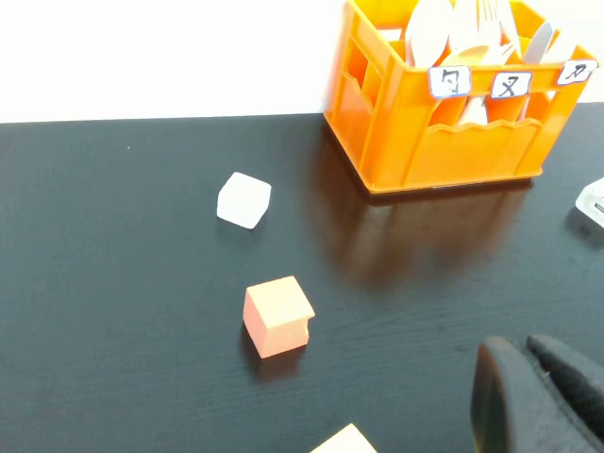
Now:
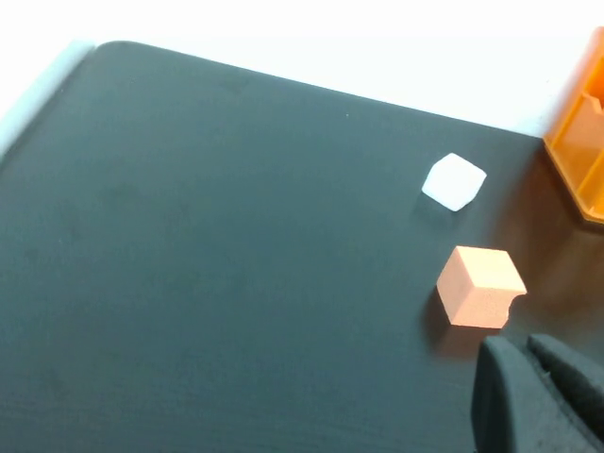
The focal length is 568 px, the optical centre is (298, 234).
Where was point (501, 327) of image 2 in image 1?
[306, 342]
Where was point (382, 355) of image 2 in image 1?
[201, 419]
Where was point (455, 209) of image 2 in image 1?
[251, 227]
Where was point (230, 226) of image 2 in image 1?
[24, 331]
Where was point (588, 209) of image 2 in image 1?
[370, 186]
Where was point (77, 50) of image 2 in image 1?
out of view
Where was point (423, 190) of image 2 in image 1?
[218, 215]
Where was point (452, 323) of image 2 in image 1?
[262, 357]
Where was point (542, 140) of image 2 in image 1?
[323, 116]
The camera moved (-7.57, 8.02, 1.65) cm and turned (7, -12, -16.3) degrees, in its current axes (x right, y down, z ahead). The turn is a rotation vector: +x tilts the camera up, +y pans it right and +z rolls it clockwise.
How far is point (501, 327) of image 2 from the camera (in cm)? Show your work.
Match in image 1: (306, 342)
Lens distortion: small
Corrected for the turn = (306, 342) rotated by (-7, 12, 16.3) degrees = (385, 433)
Parallax in x = 385 - 501 = -116 px
Pixels from centre = 385 - 298 = 87 px
Depth = (focal length * move right - pixels from centre * move ahead) / parallax = (568 * (-7.57) - 87 * 1.65) / (-116) = (-4299.76 - 143.55) / (-116) = -4443.31 / (-116) = 38.3 cm
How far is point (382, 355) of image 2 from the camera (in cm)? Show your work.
Match in image 1: (201, 419)
Lens distortion: small
Corrected for the turn = (201, 419) rotated by (-7, 12, 16.3) degrees = (259, 474)
Parallax in x = 259 - 382 = -123 px
Pixels from centre = 259 - 298 = -39 px
Depth = (focal length * move right - pixels from centre * move ahead) / parallax = (568 * (-7.57) - (-39) * 1.65) / (-123) = (-4299.76 - (-64.35)) / (-123) = -4235.41 / (-123) = 34.4 cm
